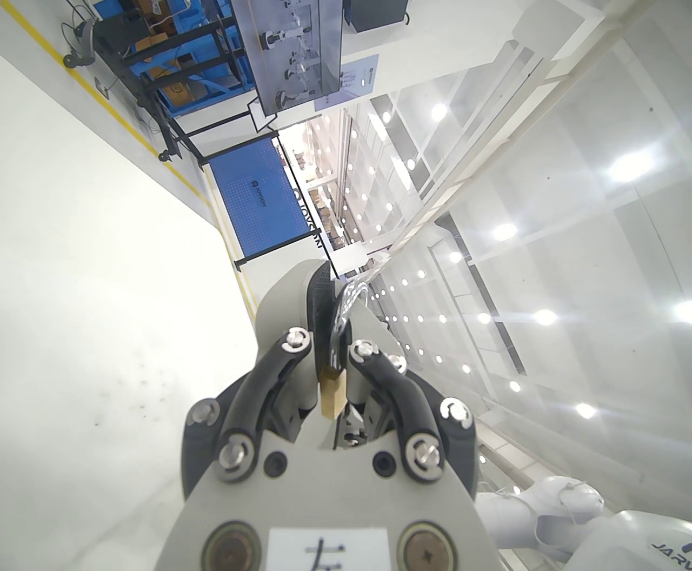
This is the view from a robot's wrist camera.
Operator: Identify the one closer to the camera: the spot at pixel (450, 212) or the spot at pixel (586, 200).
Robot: spot at pixel (586, 200)
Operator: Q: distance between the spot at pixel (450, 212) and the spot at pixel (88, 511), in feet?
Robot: 17.9
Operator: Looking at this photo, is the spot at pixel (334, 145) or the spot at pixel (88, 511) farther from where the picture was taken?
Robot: spot at pixel (334, 145)
